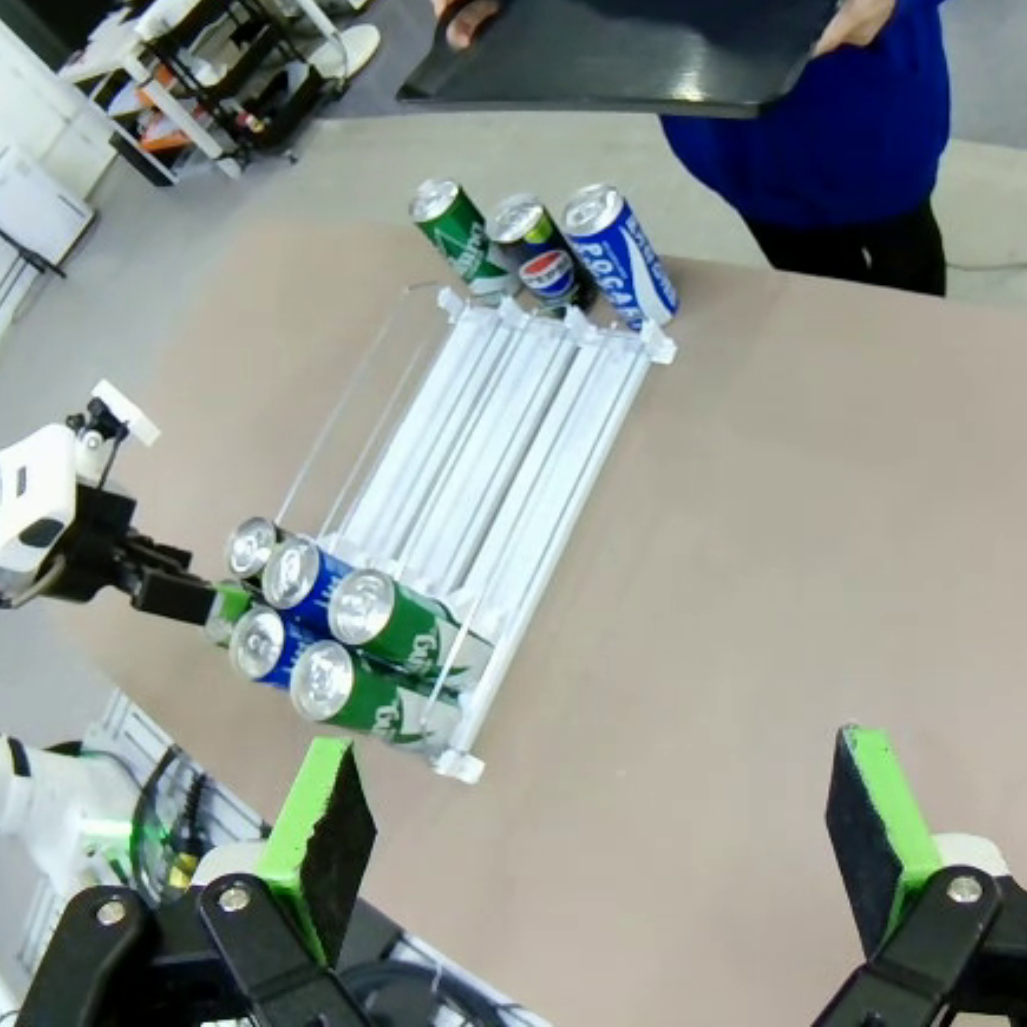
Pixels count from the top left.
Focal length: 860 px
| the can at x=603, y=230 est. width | 2.0 inches. |
